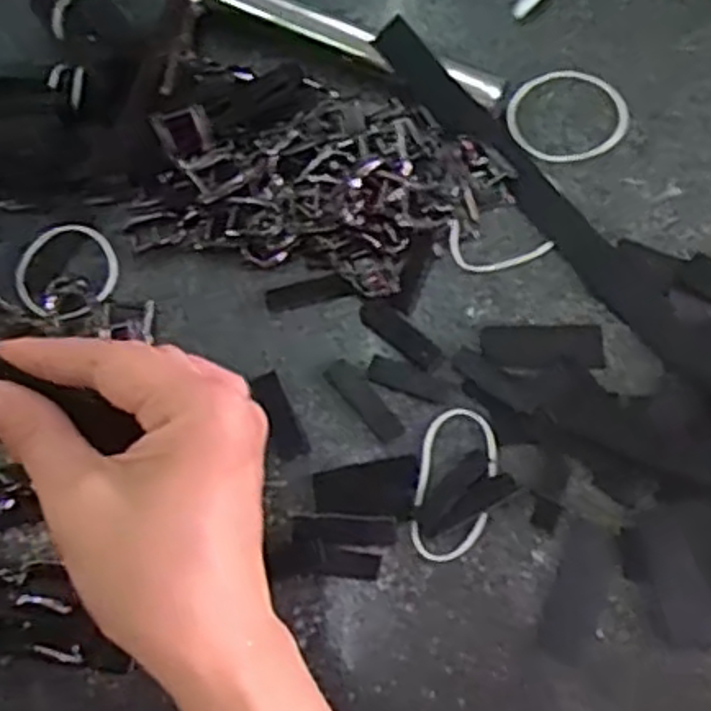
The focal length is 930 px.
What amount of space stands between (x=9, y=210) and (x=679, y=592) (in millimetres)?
357

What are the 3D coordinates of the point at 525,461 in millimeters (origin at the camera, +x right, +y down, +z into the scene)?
(73, 45, 398)

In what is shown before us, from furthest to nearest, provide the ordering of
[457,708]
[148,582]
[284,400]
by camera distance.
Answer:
[284,400]
[457,708]
[148,582]

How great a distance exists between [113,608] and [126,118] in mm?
249

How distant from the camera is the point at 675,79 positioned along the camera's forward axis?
45.1cm

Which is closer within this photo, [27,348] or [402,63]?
[27,348]

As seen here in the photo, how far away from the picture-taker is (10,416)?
0.310 metres

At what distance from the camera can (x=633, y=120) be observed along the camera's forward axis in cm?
44.6

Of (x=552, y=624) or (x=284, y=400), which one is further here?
(x=284, y=400)

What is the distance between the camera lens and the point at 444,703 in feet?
1.222

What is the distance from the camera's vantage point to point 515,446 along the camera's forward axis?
401mm

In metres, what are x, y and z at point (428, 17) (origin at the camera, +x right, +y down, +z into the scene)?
(0.039, -0.179, 0.486)

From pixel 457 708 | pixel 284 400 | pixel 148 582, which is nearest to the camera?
pixel 148 582

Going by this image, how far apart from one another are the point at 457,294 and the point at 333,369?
67 mm

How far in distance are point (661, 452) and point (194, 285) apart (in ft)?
0.736

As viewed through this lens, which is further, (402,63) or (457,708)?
(402,63)

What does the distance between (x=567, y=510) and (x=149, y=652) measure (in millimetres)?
184

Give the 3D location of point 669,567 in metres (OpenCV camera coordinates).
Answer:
(0.129, 0.087, 0.379)

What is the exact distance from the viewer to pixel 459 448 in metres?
0.403

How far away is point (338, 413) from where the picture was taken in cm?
41.6

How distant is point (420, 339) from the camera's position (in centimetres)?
42.2

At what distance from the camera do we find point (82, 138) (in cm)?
45.1

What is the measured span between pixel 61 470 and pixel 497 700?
0.193m
